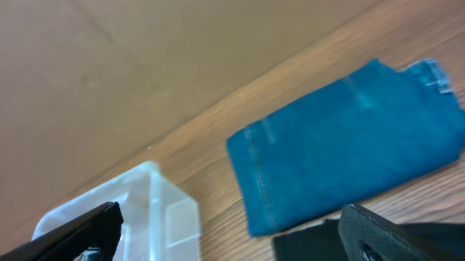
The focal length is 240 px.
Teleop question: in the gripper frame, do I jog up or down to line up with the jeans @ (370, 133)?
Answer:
down
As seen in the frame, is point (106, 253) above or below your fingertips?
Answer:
below
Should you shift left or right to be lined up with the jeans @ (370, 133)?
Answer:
right
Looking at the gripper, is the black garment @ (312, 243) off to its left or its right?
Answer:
right
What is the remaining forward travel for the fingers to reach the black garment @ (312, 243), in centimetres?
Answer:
13.2
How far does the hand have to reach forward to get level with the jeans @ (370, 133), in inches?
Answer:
8.1
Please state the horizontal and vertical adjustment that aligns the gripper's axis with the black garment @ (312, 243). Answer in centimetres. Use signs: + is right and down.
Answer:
[10.0, 17.6]
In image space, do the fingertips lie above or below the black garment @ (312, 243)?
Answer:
above
